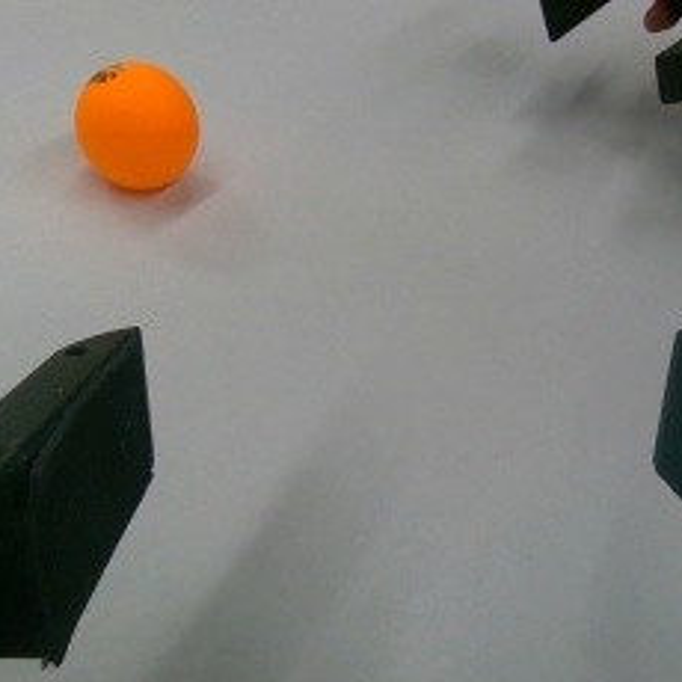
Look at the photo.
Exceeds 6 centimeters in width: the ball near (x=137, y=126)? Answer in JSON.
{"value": false}
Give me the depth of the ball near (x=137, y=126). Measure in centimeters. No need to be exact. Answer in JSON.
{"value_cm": 20}
